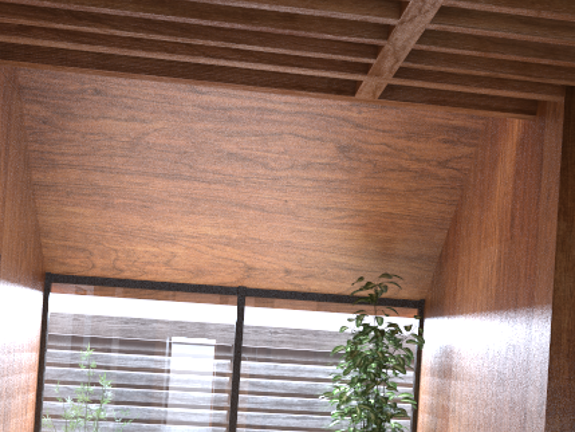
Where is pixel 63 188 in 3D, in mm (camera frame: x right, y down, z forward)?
(-1237, -144, 6924)

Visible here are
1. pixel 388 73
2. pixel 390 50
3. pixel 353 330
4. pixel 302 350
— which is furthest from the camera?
pixel 302 350

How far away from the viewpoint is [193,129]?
255 inches

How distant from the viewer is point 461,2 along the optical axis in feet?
12.2

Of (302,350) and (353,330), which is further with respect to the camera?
(302,350)

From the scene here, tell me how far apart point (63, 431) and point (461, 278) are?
107 inches

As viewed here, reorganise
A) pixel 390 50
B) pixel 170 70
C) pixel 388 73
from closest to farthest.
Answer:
pixel 390 50
pixel 388 73
pixel 170 70

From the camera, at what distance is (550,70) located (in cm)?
459

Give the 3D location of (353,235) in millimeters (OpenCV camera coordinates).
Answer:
(395, 116, 7187)

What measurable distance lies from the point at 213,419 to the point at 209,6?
391 cm

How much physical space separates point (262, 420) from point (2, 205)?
95.6 inches

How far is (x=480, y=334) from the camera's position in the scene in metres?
6.00

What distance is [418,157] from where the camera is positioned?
6593mm

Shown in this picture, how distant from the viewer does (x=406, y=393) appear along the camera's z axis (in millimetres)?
7257

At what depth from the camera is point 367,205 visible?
274 inches

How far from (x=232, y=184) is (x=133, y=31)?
7.90 ft

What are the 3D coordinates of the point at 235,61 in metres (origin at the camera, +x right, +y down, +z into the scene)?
(-0.20, -0.60, 4.78)

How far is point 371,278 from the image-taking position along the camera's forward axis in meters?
7.54

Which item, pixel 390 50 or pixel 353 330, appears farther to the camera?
pixel 353 330

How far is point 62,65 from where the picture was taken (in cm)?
516

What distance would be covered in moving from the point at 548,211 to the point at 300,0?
5.12ft

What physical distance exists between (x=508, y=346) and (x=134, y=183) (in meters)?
2.49

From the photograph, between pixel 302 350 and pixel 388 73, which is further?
pixel 302 350
